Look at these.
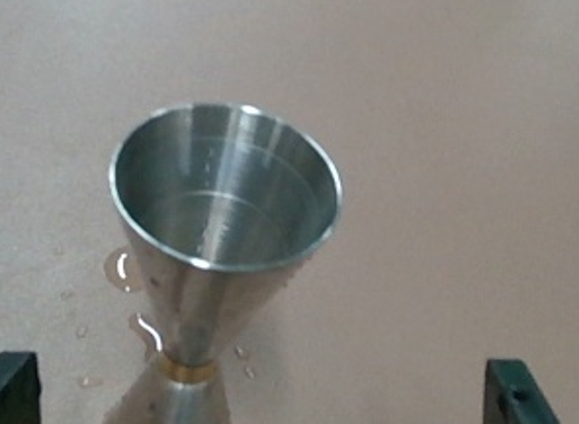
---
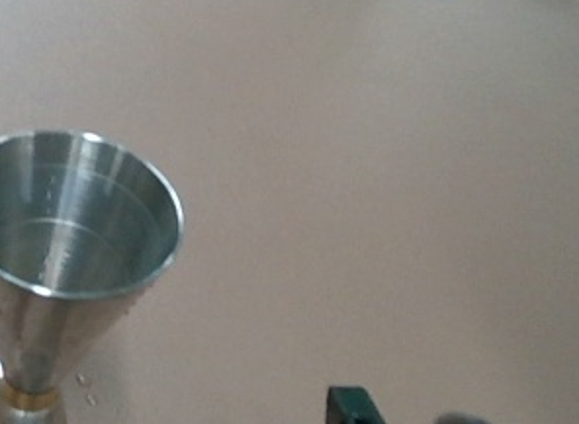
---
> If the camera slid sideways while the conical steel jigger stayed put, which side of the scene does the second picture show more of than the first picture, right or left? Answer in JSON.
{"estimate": "right"}
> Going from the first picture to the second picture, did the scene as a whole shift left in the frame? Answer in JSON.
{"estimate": "yes"}
